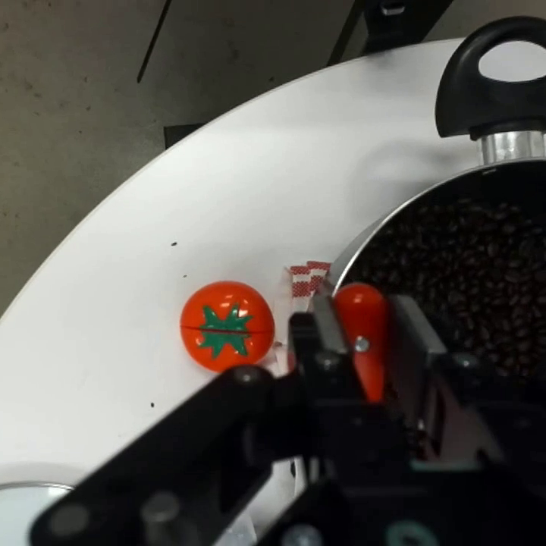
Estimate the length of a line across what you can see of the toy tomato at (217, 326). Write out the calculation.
True span: about 5.8 cm
Endpoints: (181, 336), (271, 313)
Apparent span = sqrt((271 - 181)^2 + (336 - 313)^2) = 93 px
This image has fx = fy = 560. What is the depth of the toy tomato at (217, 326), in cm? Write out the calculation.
Depth = focal length * true span / apparent span = 560 * 5.8 / 93 = 34.9 cm
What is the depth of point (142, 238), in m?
0.371
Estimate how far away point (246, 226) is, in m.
0.378
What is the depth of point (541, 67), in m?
0.398
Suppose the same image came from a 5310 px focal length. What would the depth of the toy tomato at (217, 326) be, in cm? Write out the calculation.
Depth = focal length * true span / apparent span = 5310 * 5.8 / 93 = 331.2 cm
